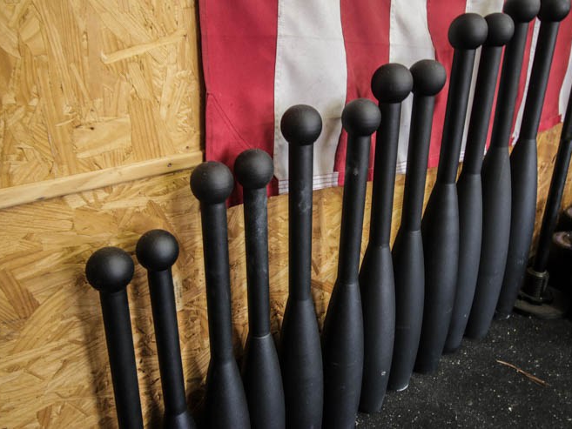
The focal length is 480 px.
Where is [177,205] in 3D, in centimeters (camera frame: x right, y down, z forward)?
(-20, -2, 86)

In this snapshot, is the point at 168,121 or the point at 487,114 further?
the point at 487,114

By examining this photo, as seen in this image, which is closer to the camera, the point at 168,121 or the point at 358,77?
the point at 168,121

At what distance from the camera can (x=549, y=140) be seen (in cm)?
162

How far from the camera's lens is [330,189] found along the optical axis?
1.09 meters

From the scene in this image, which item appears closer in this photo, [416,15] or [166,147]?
[166,147]

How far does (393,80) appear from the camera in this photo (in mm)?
874

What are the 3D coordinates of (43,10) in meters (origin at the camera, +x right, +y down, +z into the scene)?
(-0.33, -0.28, 0.64)

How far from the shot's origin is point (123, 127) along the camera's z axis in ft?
2.49

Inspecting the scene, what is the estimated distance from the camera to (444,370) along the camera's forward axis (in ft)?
4.32

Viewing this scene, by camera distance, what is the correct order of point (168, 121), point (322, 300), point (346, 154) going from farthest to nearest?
point (322, 300)
point (346, 154)
point (168, 121)

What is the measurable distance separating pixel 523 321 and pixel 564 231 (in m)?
0.44

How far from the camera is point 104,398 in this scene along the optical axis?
89 centimetres

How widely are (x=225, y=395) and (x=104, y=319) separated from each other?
0.28m

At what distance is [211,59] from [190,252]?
1.18 ft

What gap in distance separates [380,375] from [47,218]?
2.61ft

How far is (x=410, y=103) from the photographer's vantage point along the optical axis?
3.59 ft

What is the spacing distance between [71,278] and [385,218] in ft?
2.02

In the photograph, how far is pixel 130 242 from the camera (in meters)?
0.83

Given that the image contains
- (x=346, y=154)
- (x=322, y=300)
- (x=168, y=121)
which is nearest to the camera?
(x=168, y=121)

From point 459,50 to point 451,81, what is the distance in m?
0.06

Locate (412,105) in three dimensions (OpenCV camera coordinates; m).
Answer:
(0.27, -0.23, 1.02)

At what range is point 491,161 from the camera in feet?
3.98
